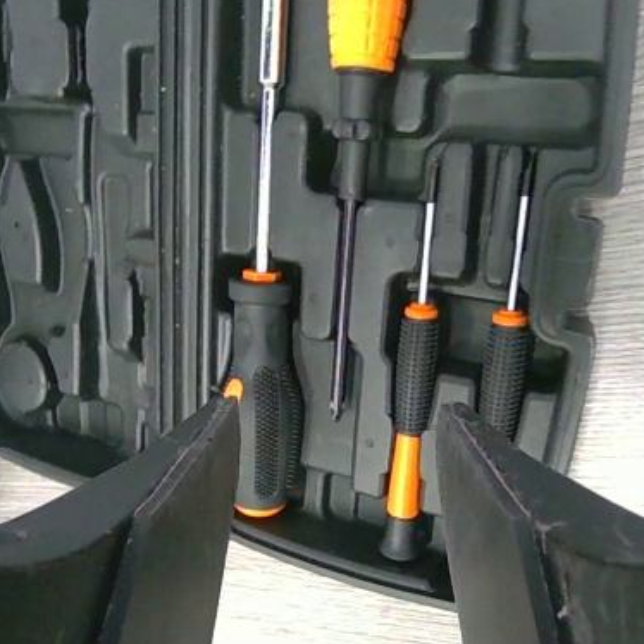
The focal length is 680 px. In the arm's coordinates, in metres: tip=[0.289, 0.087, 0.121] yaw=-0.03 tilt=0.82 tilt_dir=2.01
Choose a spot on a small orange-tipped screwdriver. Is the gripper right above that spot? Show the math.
Small orange-tipped screwdriver: at (417, 350)
Spot straight below the gripper: (460, 340)
Gap right in the picture ≈ -0.010 m
Gap up in the picture ≈ -0.001 m
Picture right, in the arm's axes = (cos(yaw), sin(yaw)) = (cos(-0.03), sin(-0.03)) = (1.000, -0.030)
Picture up, in the arm's axes = (-sin(yaw), cos(yaw)) = (0.030, 1.000)
Move = gap right * picture right + gap up * picture up = -0.010 * (1.000, -0.030) + (-0.001) * (0.030, 1.000) = (-0.010, -0.001) m
Goal = tip + move = (0.289, 0.087) + (-0.010, -0.001) = (0.279, 0.086) m
Length of the move = sqrt((-0.010)^2 + (-0.001)^2) = 0.010 m
Lined up (within 0.02 m)? 0.010 < 0.02, so yes
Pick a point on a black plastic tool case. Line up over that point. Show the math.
Black plastic tool case: at (85, 61)
Spot straight below the gripper: (460, 340)
Gap right in the picture ≈ -0.156 m
Gap up in the picture ≈ 0.106 m
Picture right, in the arm's axes = (cos(yaw), sin(yaw)) = (cos(-0.03), sin(-0.03)) = (1.000, -0.030)
Picture up, in the arm's axes = (-sin(yaw), cos(yaw)) = (0.030, 1.000)
Move = gap right * picture right + gap up * picture up = -0.156 * (1.000, -0.030) + 0.106 * (0.030, 1.000) = (-0.153, 0.111) m
Goal = tip + move = (0.289, 0.087) + (-0.153, 0.111) = (0.136, 0.198) m
Length of the move = sqrt((-0.153)^2 + 0.111^2) = 0.189 m
Lined up to begin with (within 0.02 m)? 0.189 >= 0.02, so no
